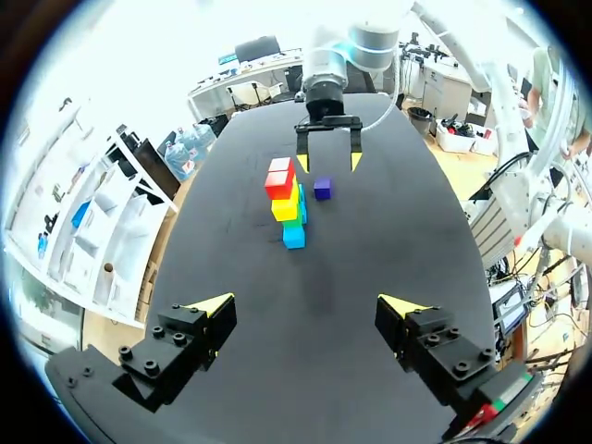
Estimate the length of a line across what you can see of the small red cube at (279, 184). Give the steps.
True size ≈ 4.0 cm
Edges: (279, 171), (279, 199)
Apparent size = 199 - 171 = 28 px
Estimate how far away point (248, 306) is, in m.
0.289
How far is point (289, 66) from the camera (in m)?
1.757
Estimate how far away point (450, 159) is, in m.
1.423
